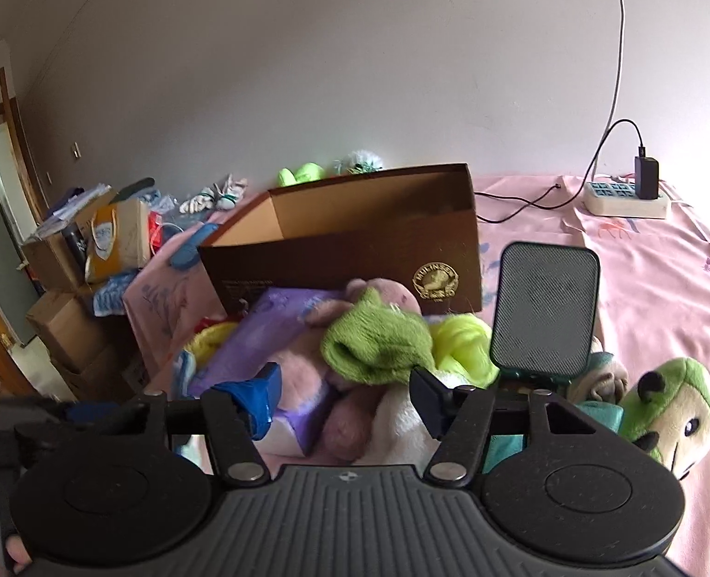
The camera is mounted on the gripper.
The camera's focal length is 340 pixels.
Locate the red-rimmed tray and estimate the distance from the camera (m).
I can't find the red-rimmed tray in this picture.
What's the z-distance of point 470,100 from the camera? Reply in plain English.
Depth: 0.63 meters.
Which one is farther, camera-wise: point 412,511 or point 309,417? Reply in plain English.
Point 309,417, it's more distant.
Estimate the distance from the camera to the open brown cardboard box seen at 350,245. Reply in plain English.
Roughly 0.32 meters from the viewpoint.
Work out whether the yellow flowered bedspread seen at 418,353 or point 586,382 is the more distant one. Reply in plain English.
There isn't a yellow flowered bedspread in this view.
